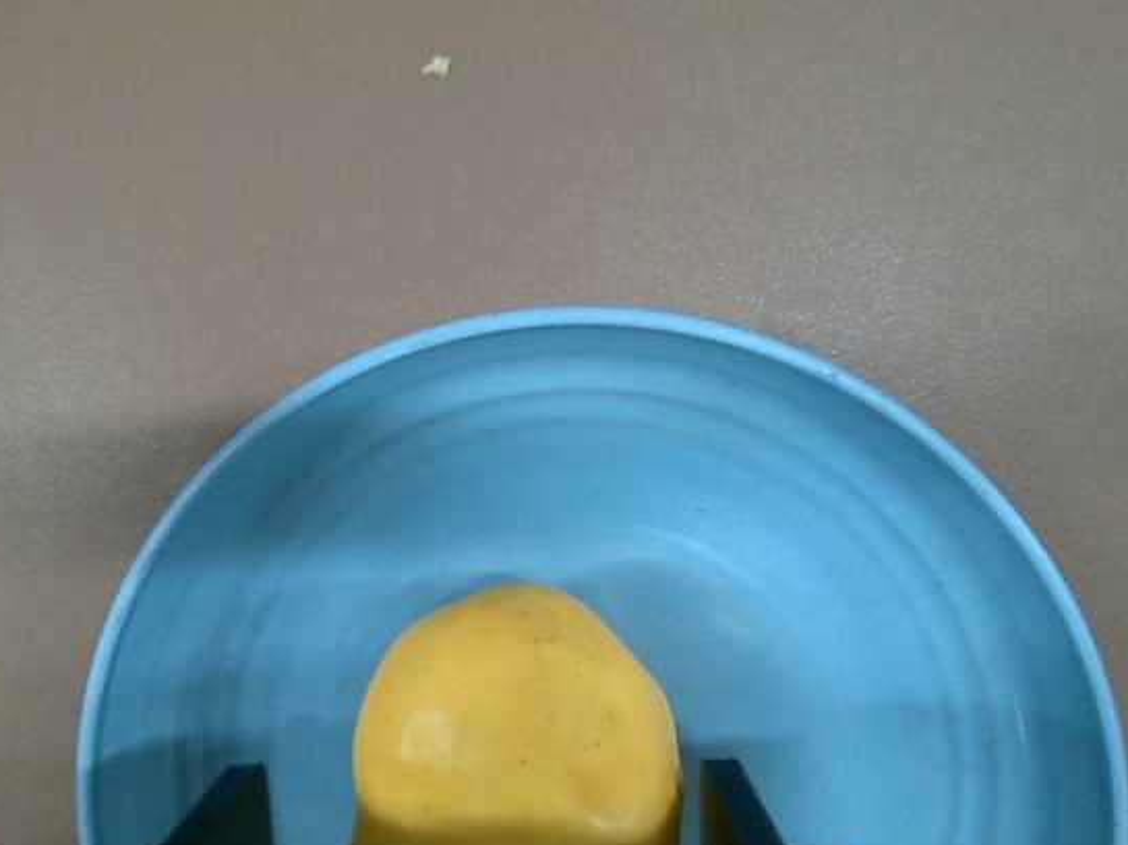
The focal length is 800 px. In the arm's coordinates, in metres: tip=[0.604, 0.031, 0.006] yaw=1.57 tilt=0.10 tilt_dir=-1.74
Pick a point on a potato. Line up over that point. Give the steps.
Potato: pixel (516, 796)
Where the gripper would land: (486, 790)
Gap right in the picture: about 0.011 m
Gap up in the picture: about 0.019 m
Picture right, in the arm's axes = (cos(yaw), sin(yaw)) = (cos(1.57), sin(1.57)) = (0.001, 1.000)
Picture up, in the arm's axes = (-sin(yaw), cos(yaw)) = (-1.000, 0.001)
Move = gap right * picture right + gap up * picture up = 0.011 * (0.001, 1.000) + 0.019 * (-1.000, 0.001) = (-0.019, 0.011) m
New position = tip + move = (0.604, 0.031) + (-0.019, 0.011) = (0.585, 0.042) m
Distance to move = sqrt((-0.019)^2 + 0.011^2) = 0.022 m
Lined up before the move (within 0.02 m)? 0.022 >= 0.02, so no
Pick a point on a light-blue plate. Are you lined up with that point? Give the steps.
Light-blue plate: pixel (845, 556)
Where the gripper would land: (486, 790)
Gap right in the picture: about 0.071 m
Gap up in the picture: about 0.049 m
Picture right, in the arm's axes = (cos(yaw), sin(yaw)) = (cos(1.57), sin(1.57)) = (0.001, 1.000)
Picture up, in the arm's axes = (-sin(yaw), cos(yaw)) = (-1.000, 0.001)
Move = gap right * picture right + gap up * picture up = 0.071 * (0.001, 1.000) + 0.049 * (-1.000, 0.001) = (-0.049, 0.071) m
New position = tip + move = (0.604, 0.031) + (-0.049, 0.071) = (0.555, 0.102) m
Distance to move = sqrt((-0.049)^2 + 0.071^2) = 0.086 m
Lined up (within 0.02 m)? 0.086 >= 0.02, so no
